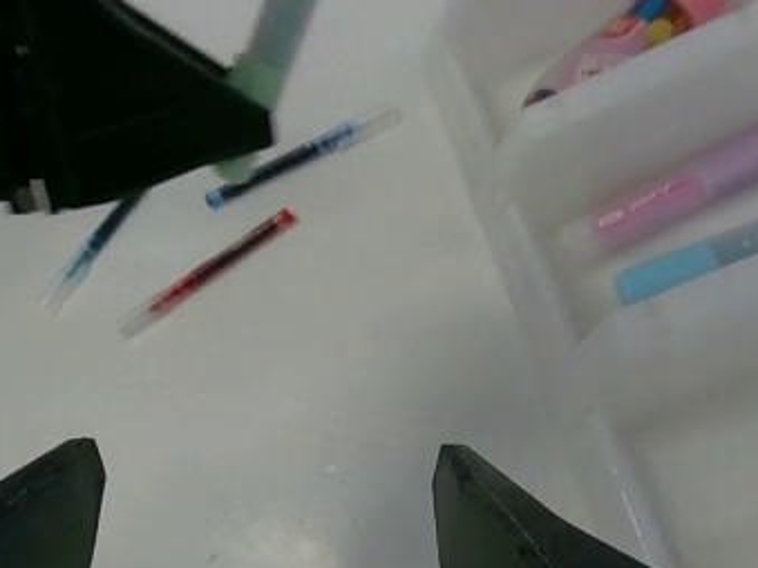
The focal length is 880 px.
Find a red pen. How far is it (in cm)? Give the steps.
Pixel: (209, 269)
Opposite edges: (122, 333), (292, 212)
Size in the image = √((292 - 122)² + (333 - 212)²) = 209 px
True size ≈ 14.0 cm
Distance from the camera = focal length × true size / size in the image = 880 × 14.0 / 209 = 58.9 cm
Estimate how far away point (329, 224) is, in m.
0.552
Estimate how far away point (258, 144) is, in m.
0.304
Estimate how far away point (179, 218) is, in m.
0.616
